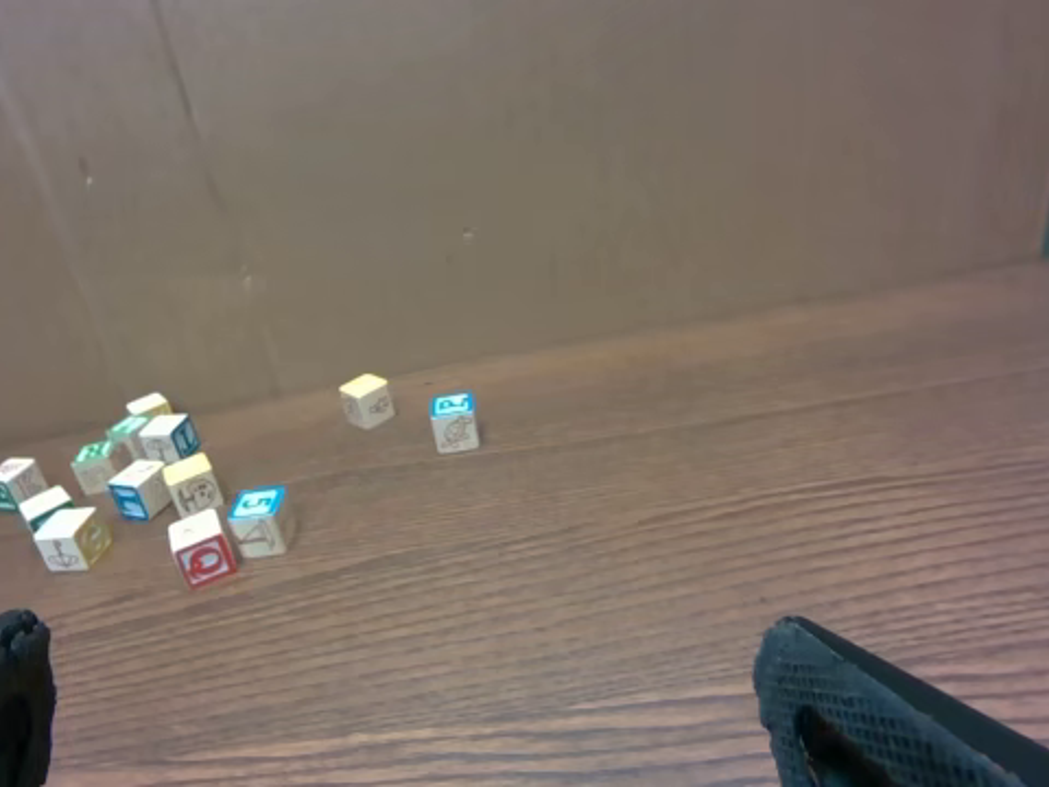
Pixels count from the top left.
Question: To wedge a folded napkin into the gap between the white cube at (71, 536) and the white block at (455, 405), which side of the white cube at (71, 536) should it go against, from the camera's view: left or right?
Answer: Right.

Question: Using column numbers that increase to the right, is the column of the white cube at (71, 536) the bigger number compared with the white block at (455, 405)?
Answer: No.

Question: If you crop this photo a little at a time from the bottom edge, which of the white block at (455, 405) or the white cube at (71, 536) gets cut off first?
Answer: The white cube.

